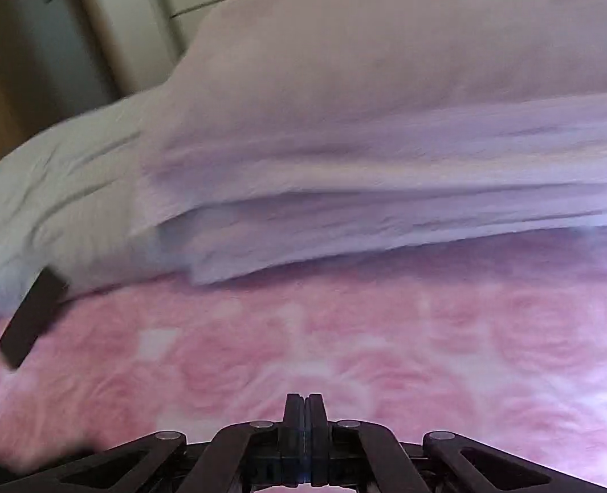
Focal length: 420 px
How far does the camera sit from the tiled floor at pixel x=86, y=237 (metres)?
There isn't a tiled floor in this view.
At which pixel can you see a pink bedcover, and how far away, in metres?
x=446, y=364, 0.335 meters
I need the actual distance from the surface at x=403, y=374 to the black remote-like bar at pixel x=33, y=318, not the on-screen one. [metres]
Just about 0.479 meters.
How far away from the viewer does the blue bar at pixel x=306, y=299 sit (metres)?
I can't tell, because I don't see any blue bar.
